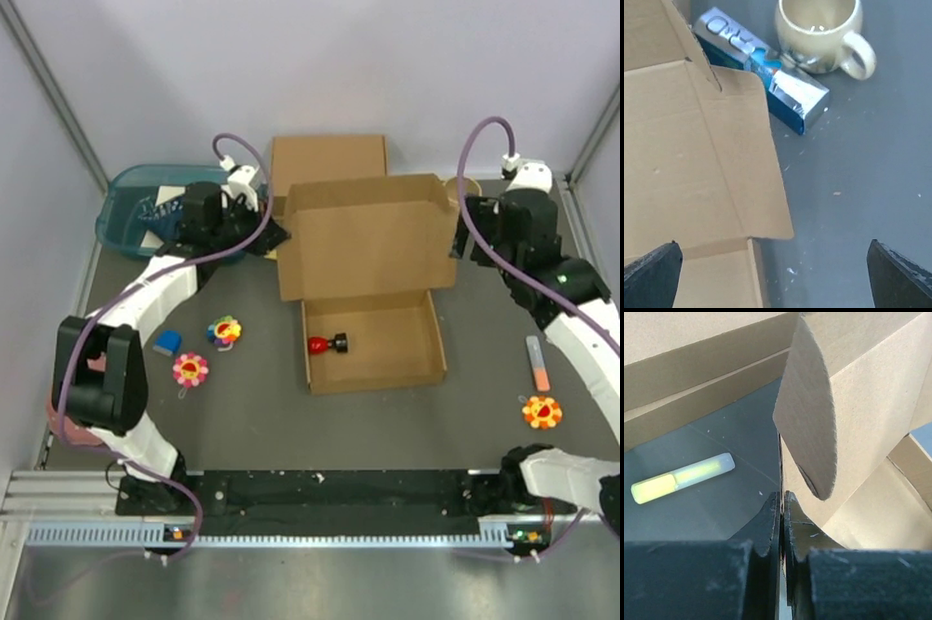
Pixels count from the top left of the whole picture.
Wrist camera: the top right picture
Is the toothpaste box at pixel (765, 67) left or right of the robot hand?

Left

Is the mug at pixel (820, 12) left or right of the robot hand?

Right

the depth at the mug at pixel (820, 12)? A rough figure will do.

Around 43 cm

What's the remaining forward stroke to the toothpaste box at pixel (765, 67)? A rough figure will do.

Around 31 cm

